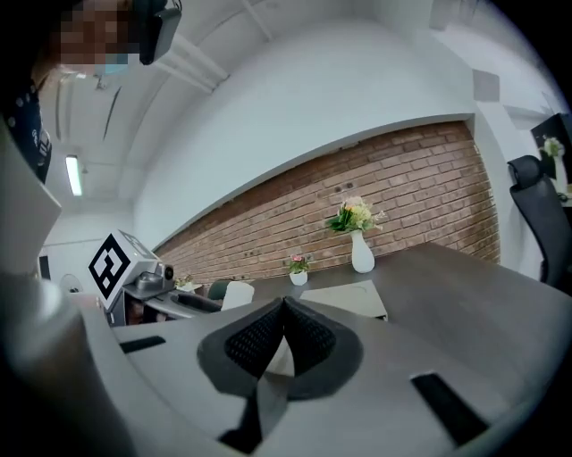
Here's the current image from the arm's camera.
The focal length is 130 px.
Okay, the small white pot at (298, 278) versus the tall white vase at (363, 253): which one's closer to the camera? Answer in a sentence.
Of the small white pot at (298, 278) and the tall white vase at (363, 253), the shallower in depth is the tall white vase.
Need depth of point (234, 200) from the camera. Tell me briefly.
From the lens, point (234, 200) is about 1.036 m away.
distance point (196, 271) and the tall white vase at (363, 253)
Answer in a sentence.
Between point (196, 271) and the tall white vase at (363, 253), the distance is 1.630 m.
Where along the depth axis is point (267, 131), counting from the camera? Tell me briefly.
Along the camera's viewing axis, point (267, 131) is 0.750 m out.
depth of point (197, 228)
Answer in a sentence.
Relative to the camera, point (197, 228) sits at a depth of 1.261 m.
